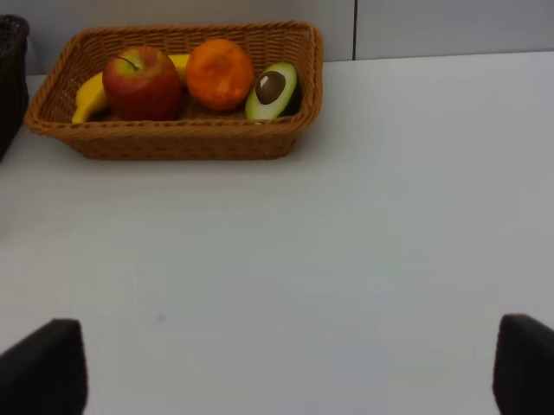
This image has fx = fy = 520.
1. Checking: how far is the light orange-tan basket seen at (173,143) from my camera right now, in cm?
52.0cm
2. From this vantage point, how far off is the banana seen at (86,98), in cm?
55.6cm
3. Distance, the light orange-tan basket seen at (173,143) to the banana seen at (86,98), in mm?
117mm
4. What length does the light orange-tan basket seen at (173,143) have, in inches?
11.5in
